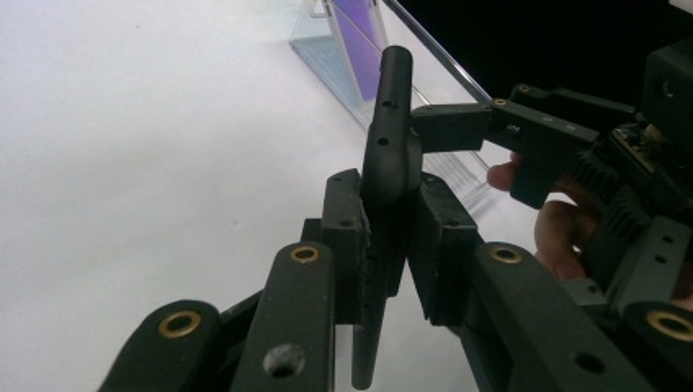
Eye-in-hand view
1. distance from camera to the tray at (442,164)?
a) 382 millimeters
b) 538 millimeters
a
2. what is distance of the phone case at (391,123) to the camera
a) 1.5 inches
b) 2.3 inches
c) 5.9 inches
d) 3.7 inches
d
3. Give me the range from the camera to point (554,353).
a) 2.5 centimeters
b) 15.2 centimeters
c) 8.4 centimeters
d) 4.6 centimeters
d
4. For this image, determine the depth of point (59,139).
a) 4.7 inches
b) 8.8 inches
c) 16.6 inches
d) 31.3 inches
b
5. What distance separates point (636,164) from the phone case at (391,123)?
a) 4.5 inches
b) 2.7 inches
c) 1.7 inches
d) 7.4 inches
a
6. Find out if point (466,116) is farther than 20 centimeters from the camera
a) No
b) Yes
a
